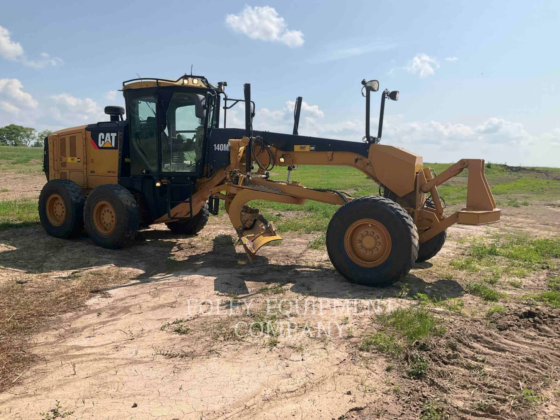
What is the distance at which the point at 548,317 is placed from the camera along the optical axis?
495 cm

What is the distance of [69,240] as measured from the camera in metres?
9.23

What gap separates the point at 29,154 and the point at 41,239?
3130 centimetres

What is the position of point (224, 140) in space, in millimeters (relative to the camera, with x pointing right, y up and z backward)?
(-1091, 1376, -8383)

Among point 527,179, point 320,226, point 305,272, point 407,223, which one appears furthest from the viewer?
point 527,179

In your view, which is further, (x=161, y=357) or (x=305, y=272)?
(x=305, y=272)

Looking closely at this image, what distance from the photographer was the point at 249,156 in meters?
7.91

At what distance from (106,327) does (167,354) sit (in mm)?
1161

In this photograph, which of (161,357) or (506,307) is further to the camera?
(506,307)

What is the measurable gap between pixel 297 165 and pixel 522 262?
4437 mm

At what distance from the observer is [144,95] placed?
8.62 metres

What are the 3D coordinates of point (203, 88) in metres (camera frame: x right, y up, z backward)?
(-1.51, 2.41, -8.36)

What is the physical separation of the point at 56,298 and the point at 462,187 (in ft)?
72.9

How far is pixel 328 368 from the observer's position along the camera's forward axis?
380 cm

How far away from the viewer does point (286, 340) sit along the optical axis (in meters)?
4.35

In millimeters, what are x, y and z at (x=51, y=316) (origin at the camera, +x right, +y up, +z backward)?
(-2785, -1299, -5164)

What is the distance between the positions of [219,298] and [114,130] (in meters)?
5.40

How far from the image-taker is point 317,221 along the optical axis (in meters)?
11.9

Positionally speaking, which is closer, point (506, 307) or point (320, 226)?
point (506, 307)

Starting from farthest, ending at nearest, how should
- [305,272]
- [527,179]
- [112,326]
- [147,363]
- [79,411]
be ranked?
[527,179]
[305,272]
[112,326]
[147,363]
[79,411]

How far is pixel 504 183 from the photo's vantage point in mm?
27312

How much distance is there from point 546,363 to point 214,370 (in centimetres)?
307

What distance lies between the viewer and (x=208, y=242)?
9.58 m
